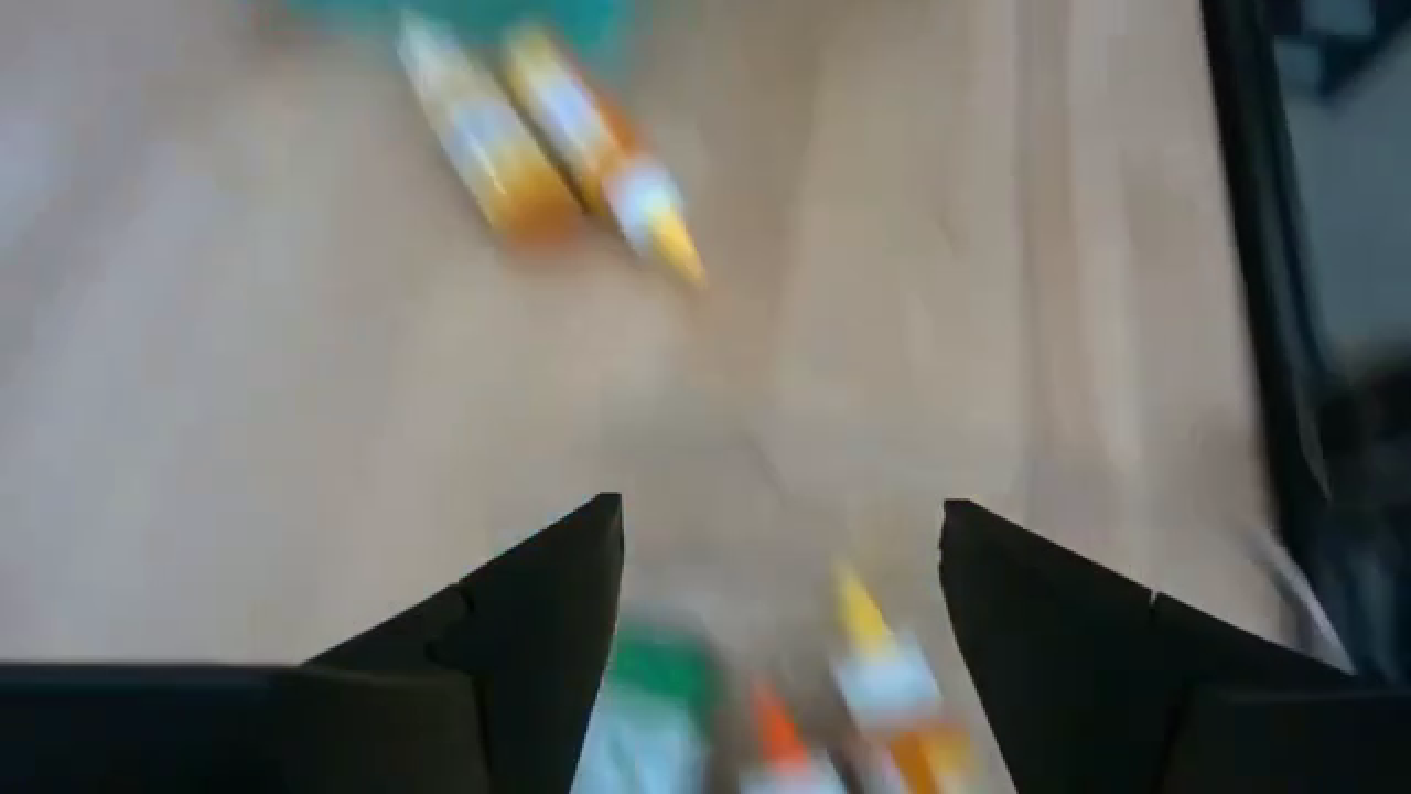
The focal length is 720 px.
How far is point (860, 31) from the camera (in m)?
0.349
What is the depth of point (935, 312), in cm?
29.3
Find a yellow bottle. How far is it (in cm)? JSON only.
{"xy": [625, 184], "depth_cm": 27.8}
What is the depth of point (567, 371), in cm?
27.6
